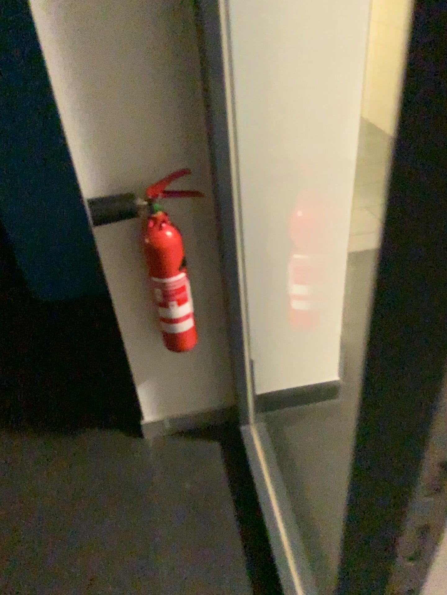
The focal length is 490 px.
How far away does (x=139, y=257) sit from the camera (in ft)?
4.15

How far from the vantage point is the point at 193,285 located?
1.38 meters

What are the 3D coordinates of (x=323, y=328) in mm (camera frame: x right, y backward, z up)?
(333, -1606, -121)

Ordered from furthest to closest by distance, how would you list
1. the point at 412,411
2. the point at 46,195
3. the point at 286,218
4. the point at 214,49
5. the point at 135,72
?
1. the point at 46,195
2. the point at 286,218
3. the point at 135,72
4. the point at 214,49
5. the point at 412,411

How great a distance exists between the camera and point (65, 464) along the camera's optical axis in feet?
5.36

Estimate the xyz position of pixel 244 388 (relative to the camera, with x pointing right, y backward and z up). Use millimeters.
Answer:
(69, -1526, -304)

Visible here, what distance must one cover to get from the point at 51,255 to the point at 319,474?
1.52m

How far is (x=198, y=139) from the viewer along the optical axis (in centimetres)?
115

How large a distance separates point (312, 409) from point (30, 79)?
5.30 ft

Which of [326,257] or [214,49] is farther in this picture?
[326,257]

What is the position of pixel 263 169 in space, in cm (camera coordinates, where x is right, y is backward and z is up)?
(10, -124, 31)

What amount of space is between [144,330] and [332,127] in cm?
77

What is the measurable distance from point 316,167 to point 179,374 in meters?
0.77

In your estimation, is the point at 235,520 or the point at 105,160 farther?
the point at 235,520

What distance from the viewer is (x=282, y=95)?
114 cm

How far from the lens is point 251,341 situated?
58.1 inches

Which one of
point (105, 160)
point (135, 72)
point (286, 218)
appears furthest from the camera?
point (286, 218)

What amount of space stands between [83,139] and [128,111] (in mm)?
120

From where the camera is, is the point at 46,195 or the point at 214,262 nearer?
the point at 214,262

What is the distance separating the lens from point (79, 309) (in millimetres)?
2357

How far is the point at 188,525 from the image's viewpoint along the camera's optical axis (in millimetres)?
1432

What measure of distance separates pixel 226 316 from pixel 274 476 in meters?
0.52

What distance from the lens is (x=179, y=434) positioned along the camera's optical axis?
1.71 metres
